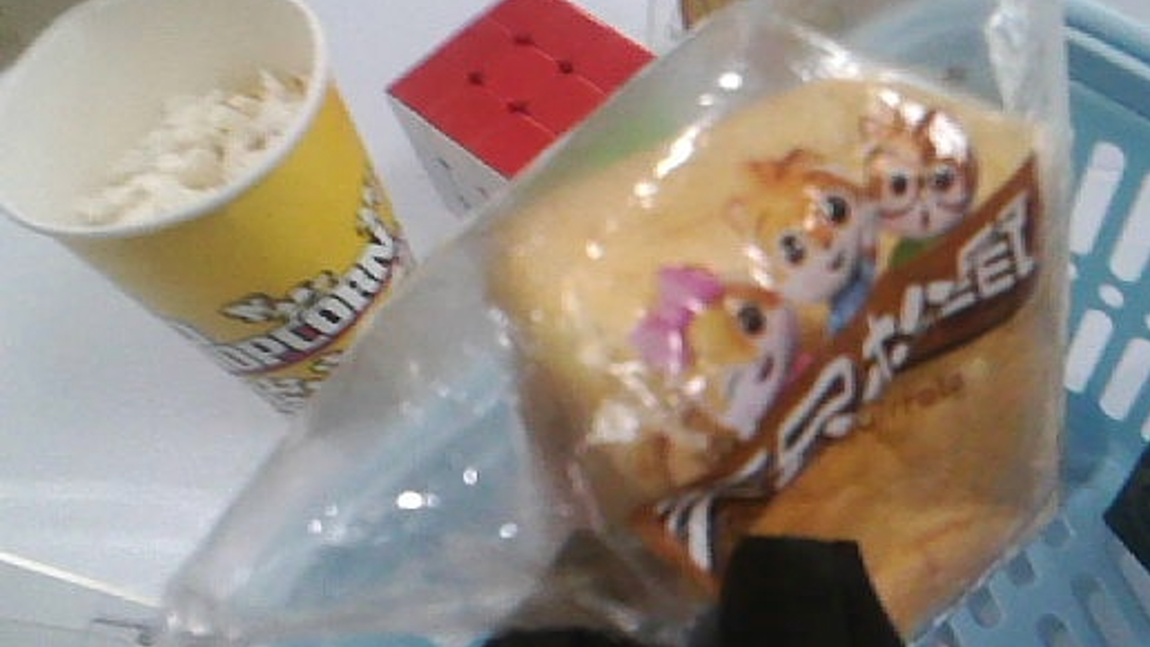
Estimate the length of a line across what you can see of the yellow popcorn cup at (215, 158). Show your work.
Physical size ≈ 11.4 cm
Edge pixels: (123, 288), (315, 20)
Apparent size = √((315 − 123)² + (288 − 20)²) = 330 px
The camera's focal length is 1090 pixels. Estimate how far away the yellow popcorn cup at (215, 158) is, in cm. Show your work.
Distance = focal length × physical size ÷ apparent size = 1090 × 11.4 ÷ 330 = 37.7 cm
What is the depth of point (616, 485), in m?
0.106
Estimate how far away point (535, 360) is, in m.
0.108
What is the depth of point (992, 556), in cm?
16.7
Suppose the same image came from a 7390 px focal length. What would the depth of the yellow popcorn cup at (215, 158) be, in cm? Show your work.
Distance = focal length × physical size ÷ apparent size = 7390 × 11.4 ÷ 330 = 255.3 cm
